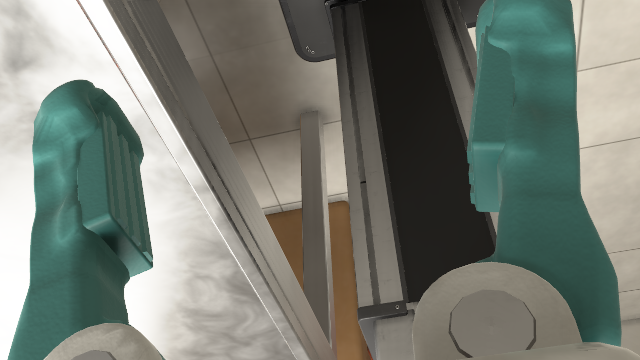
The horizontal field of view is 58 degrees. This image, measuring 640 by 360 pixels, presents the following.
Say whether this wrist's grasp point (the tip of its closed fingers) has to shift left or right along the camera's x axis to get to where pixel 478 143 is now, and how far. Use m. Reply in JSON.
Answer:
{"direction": "right", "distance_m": 0.028}

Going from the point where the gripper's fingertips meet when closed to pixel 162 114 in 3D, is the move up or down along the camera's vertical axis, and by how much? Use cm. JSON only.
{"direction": "up", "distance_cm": 2.9}

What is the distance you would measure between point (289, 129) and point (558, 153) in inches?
61.83

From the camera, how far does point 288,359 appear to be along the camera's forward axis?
819 millimetres

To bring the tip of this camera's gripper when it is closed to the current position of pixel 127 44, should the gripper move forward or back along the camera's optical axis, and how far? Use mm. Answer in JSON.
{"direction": "forward", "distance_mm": 284}

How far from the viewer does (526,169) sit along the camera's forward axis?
81 millimetres

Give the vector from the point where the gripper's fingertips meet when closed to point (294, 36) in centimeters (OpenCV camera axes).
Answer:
(-4.5, -25.8, 101.3)

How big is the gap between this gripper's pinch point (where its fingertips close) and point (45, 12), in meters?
0.36

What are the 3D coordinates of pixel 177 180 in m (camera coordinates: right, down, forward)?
(-0.133, 0.000, 0.543)

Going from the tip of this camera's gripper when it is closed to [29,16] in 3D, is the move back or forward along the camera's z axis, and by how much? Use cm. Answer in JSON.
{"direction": "forward", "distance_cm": 29.3}

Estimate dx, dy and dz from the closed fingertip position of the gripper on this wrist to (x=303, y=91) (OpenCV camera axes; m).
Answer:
(-0.039, -0.213, 1.423)

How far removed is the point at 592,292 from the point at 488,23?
5.4cm

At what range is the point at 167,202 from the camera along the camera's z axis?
1.855ft

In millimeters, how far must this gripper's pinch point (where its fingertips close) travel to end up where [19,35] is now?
381

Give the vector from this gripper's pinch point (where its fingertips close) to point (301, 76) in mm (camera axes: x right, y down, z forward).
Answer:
(-43, -246, 1387)

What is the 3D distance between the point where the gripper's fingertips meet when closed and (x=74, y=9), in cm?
34.9

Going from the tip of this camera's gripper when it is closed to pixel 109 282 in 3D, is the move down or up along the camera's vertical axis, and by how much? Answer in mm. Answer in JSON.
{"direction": "down", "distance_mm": 39}

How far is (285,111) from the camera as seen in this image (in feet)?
5.22

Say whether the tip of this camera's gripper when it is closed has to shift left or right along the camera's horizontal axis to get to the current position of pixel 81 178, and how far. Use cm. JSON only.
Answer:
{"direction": "left", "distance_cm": 3.7}

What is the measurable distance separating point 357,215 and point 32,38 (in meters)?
0.43
